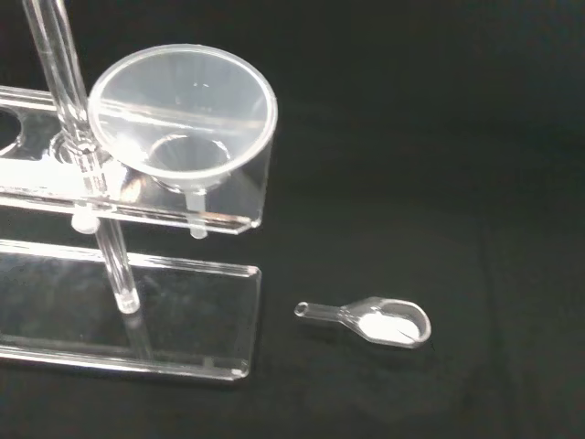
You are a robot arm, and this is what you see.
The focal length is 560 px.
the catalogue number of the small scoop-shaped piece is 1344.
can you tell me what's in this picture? a clear rack holding a wide funnel and a clear tube, with a small scoop-shaped glass piece lying to the right on a dark surface.
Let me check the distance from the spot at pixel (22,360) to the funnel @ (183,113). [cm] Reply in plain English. Straight-line distance, the spot at pixel (22,360) to the funnel @ (183,113): 23.2 cm.
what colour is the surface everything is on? the surface is black.
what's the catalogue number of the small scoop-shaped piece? its catalogue number is 1344.
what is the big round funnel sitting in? a clear plastic rack
